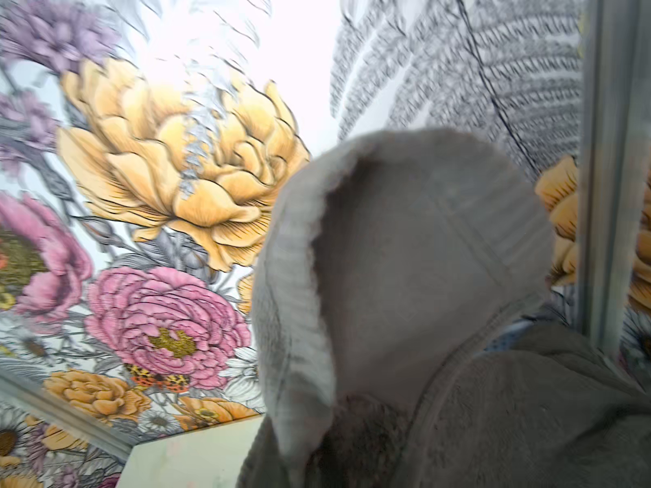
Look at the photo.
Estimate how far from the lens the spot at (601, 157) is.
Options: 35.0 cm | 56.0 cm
35.0 cm
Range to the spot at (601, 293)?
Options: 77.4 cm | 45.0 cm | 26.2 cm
45.0 cm
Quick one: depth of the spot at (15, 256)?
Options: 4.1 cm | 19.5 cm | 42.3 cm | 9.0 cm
42.3 cm
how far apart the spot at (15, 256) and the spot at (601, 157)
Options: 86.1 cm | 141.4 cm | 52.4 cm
86.1 cm
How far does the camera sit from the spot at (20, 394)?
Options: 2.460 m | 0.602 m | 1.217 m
0.602 m
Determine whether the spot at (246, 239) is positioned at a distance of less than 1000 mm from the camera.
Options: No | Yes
Yes
